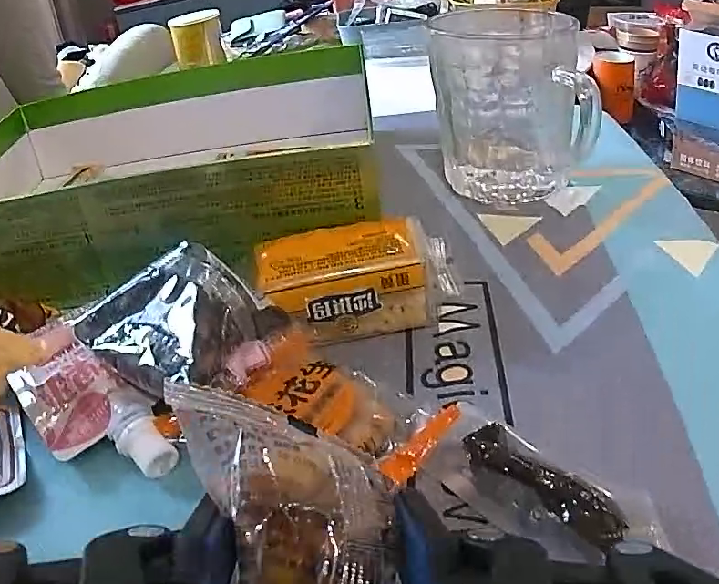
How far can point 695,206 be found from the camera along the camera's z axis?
76.6cm

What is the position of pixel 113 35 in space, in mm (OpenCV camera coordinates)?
(-921, -1001, 2355)

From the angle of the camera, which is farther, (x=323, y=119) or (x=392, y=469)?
(x=323, y=119)

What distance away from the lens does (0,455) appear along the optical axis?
0.244m

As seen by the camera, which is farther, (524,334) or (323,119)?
(323,119)

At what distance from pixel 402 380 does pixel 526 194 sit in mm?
155

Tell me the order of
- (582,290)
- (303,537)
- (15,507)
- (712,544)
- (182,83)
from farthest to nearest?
(182,83), (582,290), (15,507), (712,544), (303,537)

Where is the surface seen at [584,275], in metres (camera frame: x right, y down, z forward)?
(0.107, -0.009, 0.310)

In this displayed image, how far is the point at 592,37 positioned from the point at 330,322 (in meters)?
1.104

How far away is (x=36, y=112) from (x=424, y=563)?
0.492 metres

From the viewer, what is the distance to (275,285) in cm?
27.0

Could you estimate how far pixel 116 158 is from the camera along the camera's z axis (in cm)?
49.4

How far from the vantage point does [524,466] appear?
0.203 metres

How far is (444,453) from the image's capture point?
0.223 meters

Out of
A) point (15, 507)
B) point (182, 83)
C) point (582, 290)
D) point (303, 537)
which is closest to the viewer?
point (303, 537)

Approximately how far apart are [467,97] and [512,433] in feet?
0.646

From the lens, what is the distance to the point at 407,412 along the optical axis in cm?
24.8

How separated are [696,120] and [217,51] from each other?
2.367 feet

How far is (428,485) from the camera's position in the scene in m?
0.215

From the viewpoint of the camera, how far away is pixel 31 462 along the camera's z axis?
0.243 meters

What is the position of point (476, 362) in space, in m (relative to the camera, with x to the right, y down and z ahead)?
(0.047, 0.027, 0.267)

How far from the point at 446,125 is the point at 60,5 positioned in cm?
238.9

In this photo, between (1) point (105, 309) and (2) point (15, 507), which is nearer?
(2) point (15, 507)
